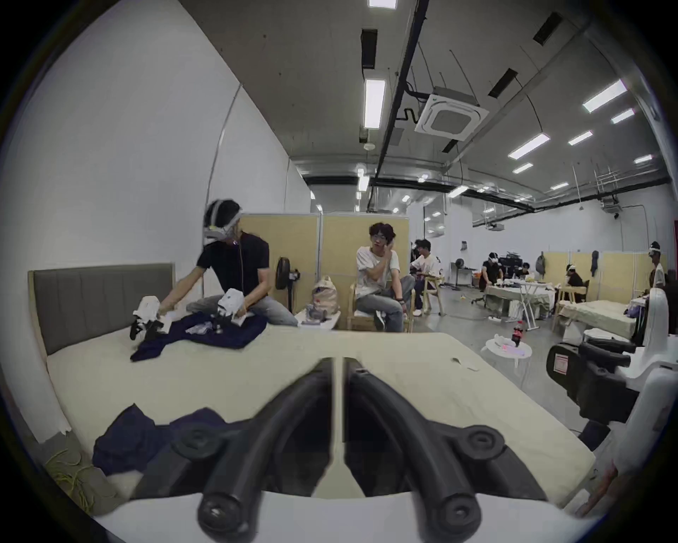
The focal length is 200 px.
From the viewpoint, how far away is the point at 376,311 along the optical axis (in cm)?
155.9

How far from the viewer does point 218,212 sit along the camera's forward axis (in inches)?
37.15

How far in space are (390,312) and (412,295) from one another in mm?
266

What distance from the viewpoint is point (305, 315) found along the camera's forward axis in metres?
1.946

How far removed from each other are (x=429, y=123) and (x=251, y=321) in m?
3.839

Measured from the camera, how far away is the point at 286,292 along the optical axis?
2070mm

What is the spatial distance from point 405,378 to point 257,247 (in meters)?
1.162

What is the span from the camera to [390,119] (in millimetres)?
3132

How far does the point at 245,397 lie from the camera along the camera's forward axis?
0.491 metres

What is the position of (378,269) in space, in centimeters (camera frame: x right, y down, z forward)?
(35.5, -2.5, 179.2)

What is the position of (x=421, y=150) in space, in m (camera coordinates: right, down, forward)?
(3.145, -4.647, 6.306)

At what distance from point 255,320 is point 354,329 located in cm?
85.0

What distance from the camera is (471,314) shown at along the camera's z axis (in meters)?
3.270

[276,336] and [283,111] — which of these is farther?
[283,111]

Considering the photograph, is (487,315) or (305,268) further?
(487,315)

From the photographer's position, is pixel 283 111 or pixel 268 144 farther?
pixel 283 111

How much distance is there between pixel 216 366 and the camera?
0.630m
